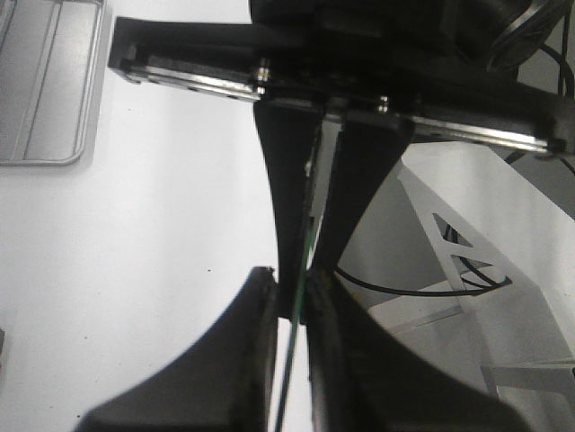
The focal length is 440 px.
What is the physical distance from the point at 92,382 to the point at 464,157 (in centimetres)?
38.0

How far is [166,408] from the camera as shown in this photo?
0.187 feet

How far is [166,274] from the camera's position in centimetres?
33.1

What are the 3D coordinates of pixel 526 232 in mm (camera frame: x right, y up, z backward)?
(244, -37, -455)

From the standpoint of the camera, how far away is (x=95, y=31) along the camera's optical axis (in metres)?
0.461

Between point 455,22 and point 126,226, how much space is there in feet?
0.943

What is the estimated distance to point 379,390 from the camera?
0.064m

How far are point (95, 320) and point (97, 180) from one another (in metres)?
0.119

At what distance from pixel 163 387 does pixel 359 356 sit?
33 millimetres

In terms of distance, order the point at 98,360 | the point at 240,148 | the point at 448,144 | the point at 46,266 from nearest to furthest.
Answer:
the point at 98,360
the point at 46,266
the point at 240,148
the point at 448,144

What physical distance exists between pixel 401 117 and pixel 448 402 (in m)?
0.089

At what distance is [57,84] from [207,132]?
14.5cm

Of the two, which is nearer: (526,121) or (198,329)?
(526,121)

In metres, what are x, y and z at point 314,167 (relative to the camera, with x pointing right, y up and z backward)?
(0.009, 0.009, -0.141)

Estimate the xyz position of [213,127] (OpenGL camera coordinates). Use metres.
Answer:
(-0.071, 0.065, -0.418)

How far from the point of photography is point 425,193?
43.8 cm

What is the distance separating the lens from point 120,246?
338mm

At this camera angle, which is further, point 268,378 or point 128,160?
point 128,160

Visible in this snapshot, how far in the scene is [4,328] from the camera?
29.3cm

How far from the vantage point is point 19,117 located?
0.384 meters

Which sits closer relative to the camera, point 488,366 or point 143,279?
point 143,279

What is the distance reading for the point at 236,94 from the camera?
14.1 centimetres

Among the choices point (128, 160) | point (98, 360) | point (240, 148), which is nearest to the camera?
point (98, 360)
